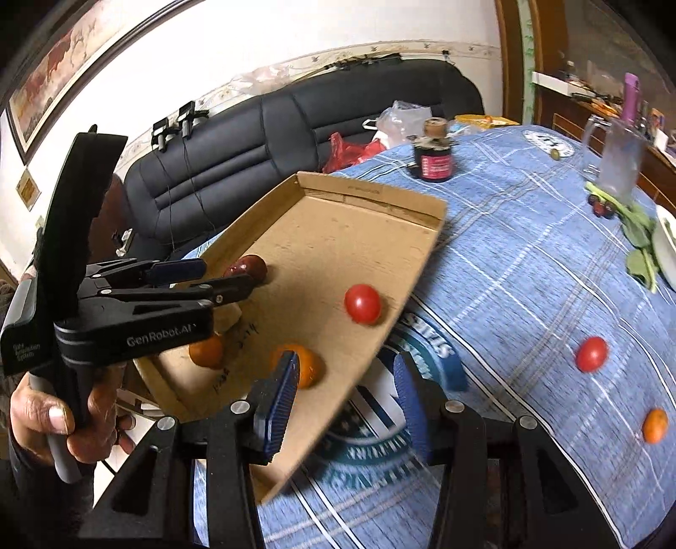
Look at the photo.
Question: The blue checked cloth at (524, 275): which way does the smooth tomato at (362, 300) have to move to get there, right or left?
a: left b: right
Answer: b

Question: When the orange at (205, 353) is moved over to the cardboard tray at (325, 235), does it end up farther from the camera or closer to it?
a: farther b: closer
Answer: a

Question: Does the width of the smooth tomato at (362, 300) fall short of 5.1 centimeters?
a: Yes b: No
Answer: a

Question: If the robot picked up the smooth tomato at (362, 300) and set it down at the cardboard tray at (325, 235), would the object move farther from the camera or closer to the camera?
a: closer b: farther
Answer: b

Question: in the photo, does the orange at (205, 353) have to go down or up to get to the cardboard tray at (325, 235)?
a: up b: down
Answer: a

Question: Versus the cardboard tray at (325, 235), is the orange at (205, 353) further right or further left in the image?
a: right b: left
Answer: b

